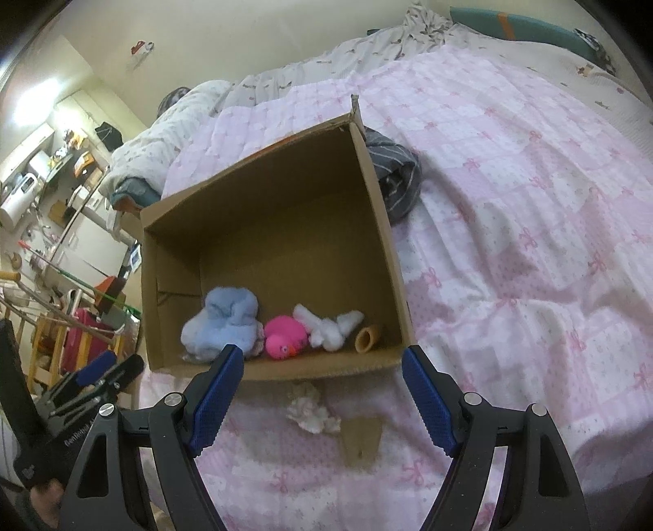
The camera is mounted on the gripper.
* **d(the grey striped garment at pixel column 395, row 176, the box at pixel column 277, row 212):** 152 mm
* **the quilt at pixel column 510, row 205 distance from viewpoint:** 216 mm
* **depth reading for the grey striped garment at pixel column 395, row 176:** 271 mm
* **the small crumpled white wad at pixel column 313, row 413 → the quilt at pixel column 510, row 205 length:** 296 mm
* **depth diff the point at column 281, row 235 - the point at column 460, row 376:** 127 mm
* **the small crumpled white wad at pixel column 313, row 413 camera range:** 193 mm
